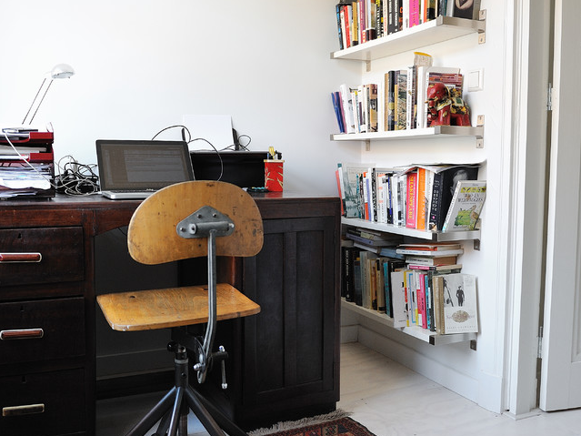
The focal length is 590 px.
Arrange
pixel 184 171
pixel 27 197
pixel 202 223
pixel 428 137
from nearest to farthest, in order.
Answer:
pixel 202 223, pixel 27 197, pixel 184 171, pixel 428 137

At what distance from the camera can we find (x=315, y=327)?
2288 mm

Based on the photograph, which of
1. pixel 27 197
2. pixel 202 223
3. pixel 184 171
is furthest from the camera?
pixel 184 171

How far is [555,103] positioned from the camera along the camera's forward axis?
2300mm

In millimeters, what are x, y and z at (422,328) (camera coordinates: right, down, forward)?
(560, 467, 2535)

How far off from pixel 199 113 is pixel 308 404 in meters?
1.40

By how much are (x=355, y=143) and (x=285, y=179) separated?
46cm

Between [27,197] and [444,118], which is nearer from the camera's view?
[27,197]

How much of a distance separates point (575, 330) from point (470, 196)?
2.24ft

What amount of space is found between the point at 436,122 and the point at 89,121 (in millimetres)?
1484

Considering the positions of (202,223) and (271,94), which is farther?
(271,94)

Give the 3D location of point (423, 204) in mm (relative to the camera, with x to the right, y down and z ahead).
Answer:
(556, -58, 2492)

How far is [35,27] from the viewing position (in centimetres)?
247

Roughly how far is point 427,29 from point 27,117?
5.55ft

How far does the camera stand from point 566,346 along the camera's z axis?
2.37 metres

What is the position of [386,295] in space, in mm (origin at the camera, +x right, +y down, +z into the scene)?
(449, 360, 2777)

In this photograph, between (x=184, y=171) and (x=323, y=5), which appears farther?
(x=323, y=5)

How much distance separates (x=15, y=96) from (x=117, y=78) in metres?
0.43

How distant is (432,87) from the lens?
8.08 feet

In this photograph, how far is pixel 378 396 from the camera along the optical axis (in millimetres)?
2546

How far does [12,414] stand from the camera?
5.95 feet

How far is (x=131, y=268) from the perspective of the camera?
266 centimetres

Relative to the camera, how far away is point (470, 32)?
2453 millimetres
